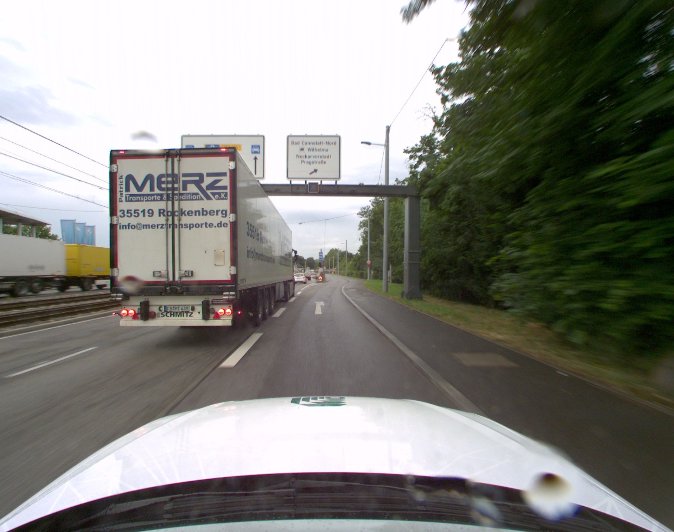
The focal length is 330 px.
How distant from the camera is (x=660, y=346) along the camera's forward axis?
14.8 feet

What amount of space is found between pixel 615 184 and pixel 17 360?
31.7 feet

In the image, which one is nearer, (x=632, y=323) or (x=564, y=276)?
(x=632, y=323)

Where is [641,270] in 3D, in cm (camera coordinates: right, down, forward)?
(387, 6, 455)

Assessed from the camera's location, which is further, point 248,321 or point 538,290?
point 248,321

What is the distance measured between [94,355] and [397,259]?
28062 millimetres

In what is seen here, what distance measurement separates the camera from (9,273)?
770 inches

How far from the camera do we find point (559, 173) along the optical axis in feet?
23.1

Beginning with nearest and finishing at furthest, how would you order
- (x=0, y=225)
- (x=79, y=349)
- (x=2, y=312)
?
(x=79, y=349), (x=2, y=312), (x=0, y=225)

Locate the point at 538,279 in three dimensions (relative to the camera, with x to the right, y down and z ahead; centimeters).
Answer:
(352, 24, 613)

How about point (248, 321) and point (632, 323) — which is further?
point (248, 321)

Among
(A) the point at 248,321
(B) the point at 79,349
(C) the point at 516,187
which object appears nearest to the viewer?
(B) the point at 79,349

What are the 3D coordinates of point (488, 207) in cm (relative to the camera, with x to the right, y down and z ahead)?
(486, -187, 1121)

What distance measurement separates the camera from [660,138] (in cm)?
345

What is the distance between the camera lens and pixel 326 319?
416 inches

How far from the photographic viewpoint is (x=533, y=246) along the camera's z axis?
570cm

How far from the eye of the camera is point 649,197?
4035 millimetres

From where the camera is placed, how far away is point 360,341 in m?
7.21

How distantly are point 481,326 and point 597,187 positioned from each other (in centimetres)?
464

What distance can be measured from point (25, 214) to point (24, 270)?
37.3 metres

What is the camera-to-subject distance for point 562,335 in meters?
6.76

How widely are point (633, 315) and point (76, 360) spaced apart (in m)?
8.36

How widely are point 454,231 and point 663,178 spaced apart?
36.3ft
